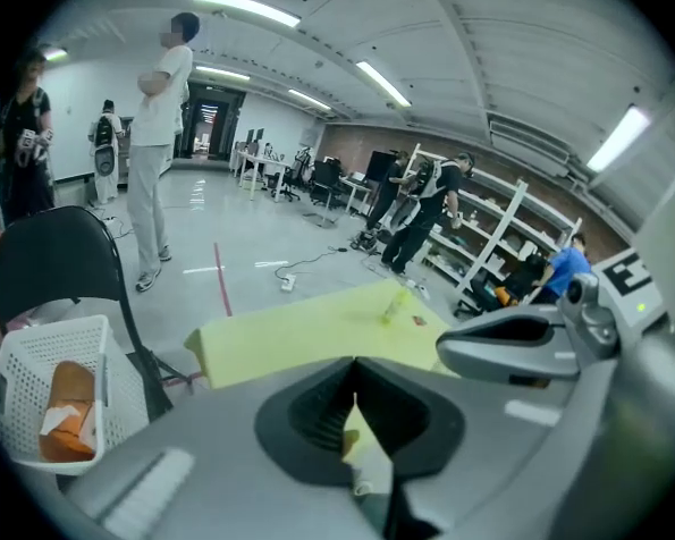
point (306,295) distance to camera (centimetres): 132
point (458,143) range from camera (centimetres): 251
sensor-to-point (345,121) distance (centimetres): 449
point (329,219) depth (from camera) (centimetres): 315
